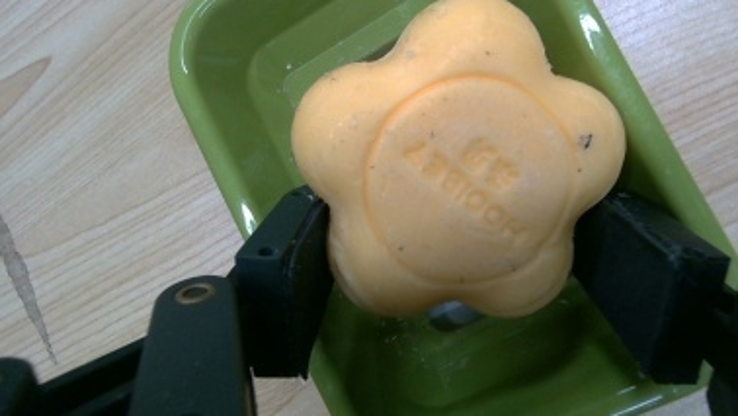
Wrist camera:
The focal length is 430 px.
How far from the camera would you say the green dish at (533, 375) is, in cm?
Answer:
I'd estimate 10.4 centimeters.
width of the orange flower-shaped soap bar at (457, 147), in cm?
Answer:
5.1 centimeters, roughly.
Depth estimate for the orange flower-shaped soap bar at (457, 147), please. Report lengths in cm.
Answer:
About 6.4 centimeters from the camera.
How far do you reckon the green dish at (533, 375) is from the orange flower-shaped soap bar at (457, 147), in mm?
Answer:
Around 68 millimeters.
